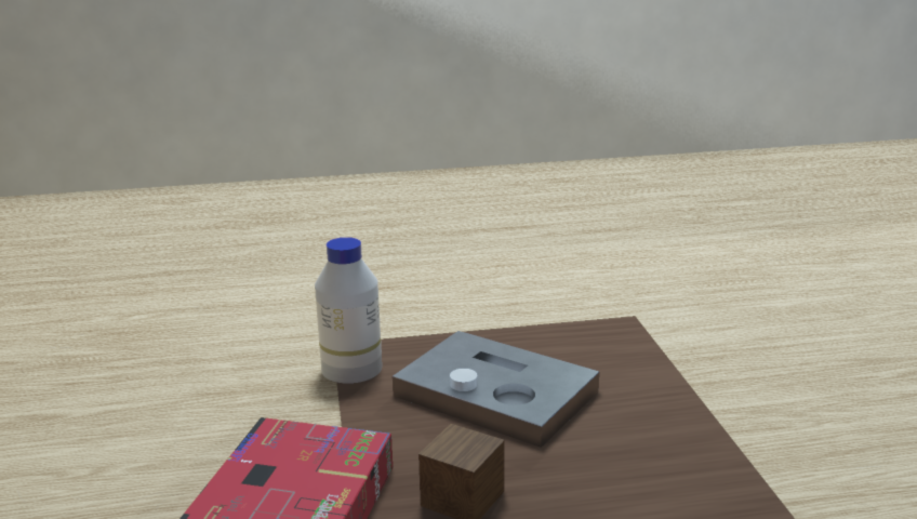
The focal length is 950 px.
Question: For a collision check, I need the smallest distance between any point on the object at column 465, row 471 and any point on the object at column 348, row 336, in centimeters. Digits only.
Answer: 16.0

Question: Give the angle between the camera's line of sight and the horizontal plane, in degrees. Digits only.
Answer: 23

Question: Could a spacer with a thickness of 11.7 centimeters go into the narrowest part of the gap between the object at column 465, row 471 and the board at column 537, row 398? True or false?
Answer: false

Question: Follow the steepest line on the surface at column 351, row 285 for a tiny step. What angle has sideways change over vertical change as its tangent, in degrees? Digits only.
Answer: 31

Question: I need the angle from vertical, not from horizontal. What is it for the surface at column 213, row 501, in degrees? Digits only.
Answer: 90

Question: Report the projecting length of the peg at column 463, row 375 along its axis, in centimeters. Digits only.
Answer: 0.9

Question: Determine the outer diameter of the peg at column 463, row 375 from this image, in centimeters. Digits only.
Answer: 2.3

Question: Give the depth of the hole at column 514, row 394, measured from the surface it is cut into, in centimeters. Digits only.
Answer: 0.8

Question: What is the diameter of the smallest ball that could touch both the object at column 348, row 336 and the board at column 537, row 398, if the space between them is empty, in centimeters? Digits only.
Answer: 3.4

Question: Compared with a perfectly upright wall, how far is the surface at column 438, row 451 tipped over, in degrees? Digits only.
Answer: 90

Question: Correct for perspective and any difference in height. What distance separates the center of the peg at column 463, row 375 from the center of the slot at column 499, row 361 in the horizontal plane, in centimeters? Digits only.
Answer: 5.0

